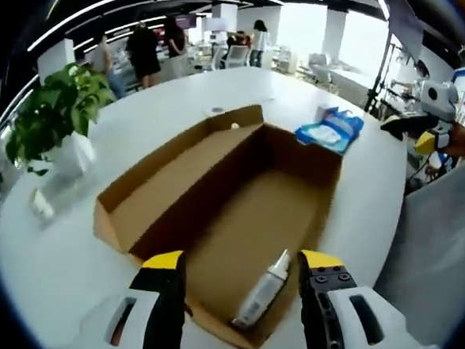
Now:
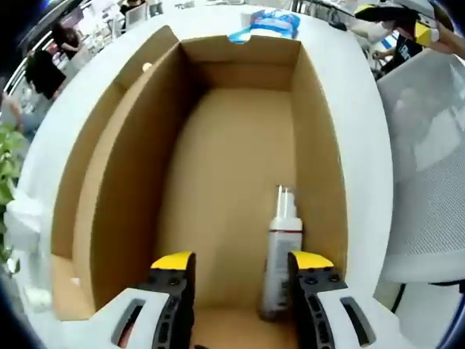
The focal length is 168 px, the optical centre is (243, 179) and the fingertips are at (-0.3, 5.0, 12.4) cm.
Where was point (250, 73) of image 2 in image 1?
[302, 167]
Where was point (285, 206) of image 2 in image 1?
[282, 261]
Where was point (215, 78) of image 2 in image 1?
[279, 160]
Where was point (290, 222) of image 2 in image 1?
[280, 272]
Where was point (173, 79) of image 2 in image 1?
[250, 149]
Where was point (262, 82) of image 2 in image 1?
[307, 177]
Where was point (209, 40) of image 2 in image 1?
[283, 132]
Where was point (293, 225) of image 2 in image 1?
[281, 274]
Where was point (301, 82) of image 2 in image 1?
[329, 187]
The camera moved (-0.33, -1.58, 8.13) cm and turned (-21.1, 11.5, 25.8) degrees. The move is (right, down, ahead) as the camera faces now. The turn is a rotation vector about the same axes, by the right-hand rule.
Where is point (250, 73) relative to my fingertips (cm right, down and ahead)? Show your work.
In image 1: (302, 167)
Lens distortion: too large to triangulate
Depth by eye ≈ 19.4 cm
Right of the camera ≈ 1.0 cm
Down from the camera ≈ -14.3 cm
Offset = (right, down, depth) - fingertips = (1.0, -14.3, 19.4) - (-0.3, 5.0, 12.4) = (1.3, -19.3, 7.0) cm
Would closing now pinch that exact spot? no
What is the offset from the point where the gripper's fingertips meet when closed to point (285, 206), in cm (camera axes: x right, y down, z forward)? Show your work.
In image 1: (282, 261)
Lens distortion: too large to triangulate
Depth by eye ≈ 14.9 cm
Right of the camera = (x - centre x) * depth / focal length = (285 - 243) * 14.9 / 168 = 3.7 cm
Down from the camera = (y - centre y) * depth / focal length = (206 - 179) * 14.9 / 168 = 2.4 cm
Offset = (right, down, depth) - fingertips = (3.7, 2.4, 14.9) - (-0.3, 5.0, 12.4) = (4.0, -2.6, 2.5) cm
Would closing now pinch that exact spot? no
